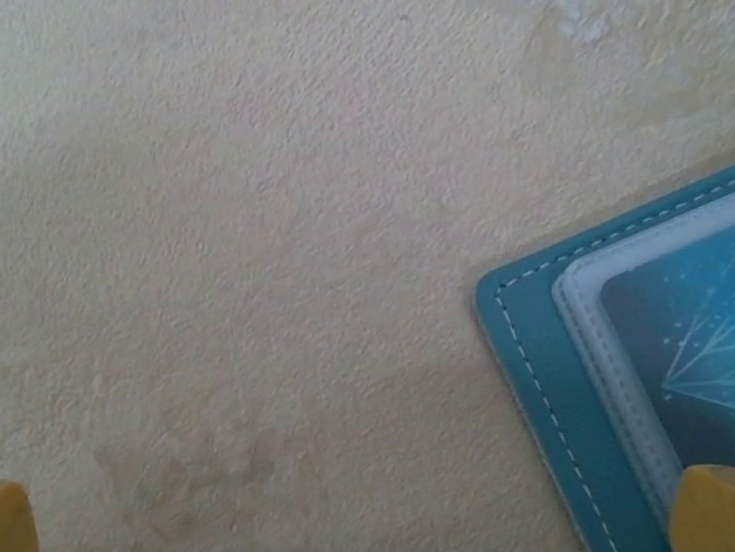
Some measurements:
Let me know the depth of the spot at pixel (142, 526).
About 11 centimetres.

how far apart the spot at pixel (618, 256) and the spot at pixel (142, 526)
It's about 9 centimetres.

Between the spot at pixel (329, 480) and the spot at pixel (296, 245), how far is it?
About 4 centimetres apart.

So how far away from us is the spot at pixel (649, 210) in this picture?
The camera is 11 centimetres from the spot at pixel (649, 210).

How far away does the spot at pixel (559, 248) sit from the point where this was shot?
Around 11 centimetres.

